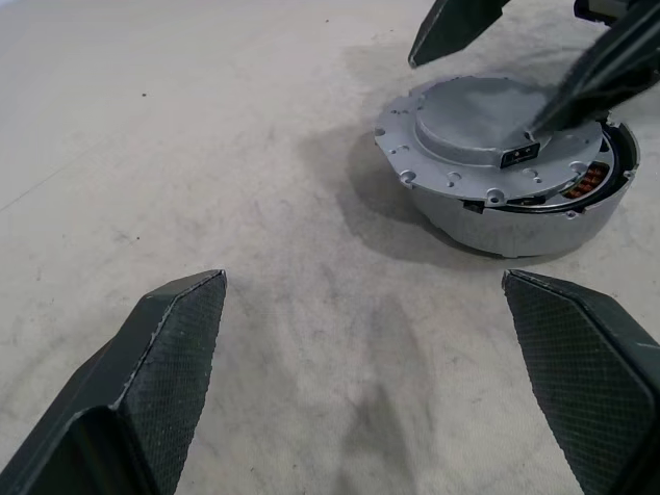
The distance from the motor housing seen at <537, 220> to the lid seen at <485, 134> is 1.6 in.
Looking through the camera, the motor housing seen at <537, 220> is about 6.1 in away.
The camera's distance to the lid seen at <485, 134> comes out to 6.6 in.
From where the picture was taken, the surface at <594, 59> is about 5.1 in away.
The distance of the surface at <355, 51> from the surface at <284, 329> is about 9.4 in.
